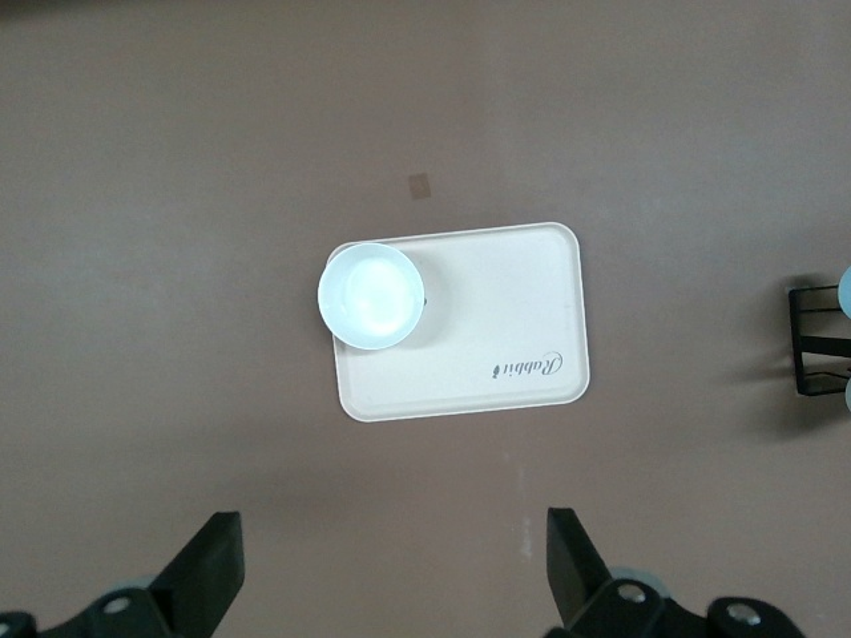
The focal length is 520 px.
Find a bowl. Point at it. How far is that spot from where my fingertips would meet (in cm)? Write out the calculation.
Where the fingertips would meet: pixel (397, 519), depth: about 16.4 cm
Bowl: pixel (370, 285), depth: about 61.3 cm
Ahead = object depth - fingertip depth = 61.3 - 16.4 = 44.9 cm
Right of the fingertips: about -6.0 cm
Down from the fingertips: about -10.9 cm
Total distance = sqrt(ahead^2 + right^2 + down^2) = sqrt(44.9^2 + (-6.0)^2 + (-10.9)^2) = 46.6 cm
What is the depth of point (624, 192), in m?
0.619
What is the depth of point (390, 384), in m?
0.635
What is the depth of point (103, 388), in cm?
64.5
